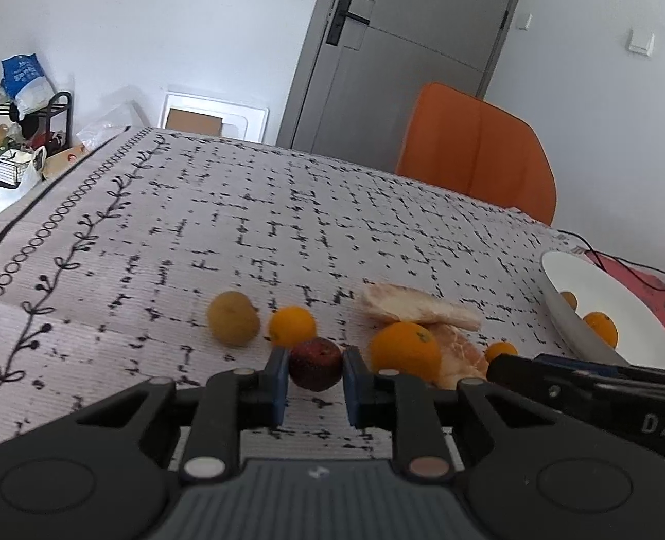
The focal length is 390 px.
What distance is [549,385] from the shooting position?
0.423 ft

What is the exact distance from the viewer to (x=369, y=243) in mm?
316

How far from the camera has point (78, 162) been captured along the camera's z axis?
297 mm

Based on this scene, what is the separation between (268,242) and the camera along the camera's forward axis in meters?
0.27

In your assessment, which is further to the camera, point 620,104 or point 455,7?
point 455,7

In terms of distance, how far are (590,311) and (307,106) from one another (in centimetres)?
146.9

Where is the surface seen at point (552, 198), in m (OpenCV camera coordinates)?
(0.542, -0.174, 0.818)

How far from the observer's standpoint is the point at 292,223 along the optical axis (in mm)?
309

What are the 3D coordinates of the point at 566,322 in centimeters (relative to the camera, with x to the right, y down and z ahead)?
(19.2, 4.3, 26.9)

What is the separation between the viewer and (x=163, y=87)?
1398 millimetres

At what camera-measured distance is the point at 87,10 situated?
1.11 m

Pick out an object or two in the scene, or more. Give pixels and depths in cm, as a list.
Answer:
- dark red fruit (315, 363): 13.7 cm
- worktop (219, 230): 26.9 cm

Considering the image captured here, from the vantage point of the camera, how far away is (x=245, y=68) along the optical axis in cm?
142.3

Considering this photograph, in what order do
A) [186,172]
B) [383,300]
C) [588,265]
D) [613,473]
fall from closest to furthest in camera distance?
[613,473], [383,300], [186,172], [588,265]

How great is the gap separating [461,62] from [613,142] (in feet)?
2.86

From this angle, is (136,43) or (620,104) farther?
(136,43)

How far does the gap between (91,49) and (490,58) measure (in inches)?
71.89

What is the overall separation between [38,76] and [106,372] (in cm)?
177.8
